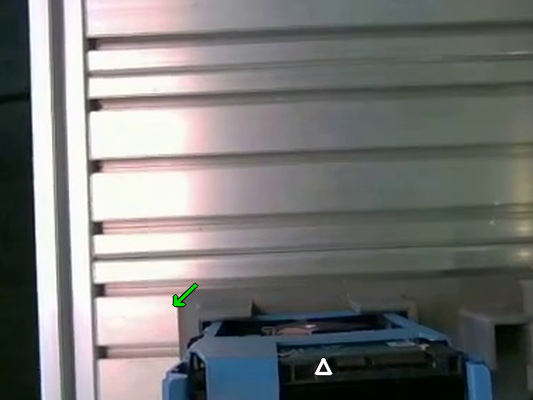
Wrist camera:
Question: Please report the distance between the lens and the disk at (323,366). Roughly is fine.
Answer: 200 mm

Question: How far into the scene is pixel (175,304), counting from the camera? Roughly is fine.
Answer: 352 mm

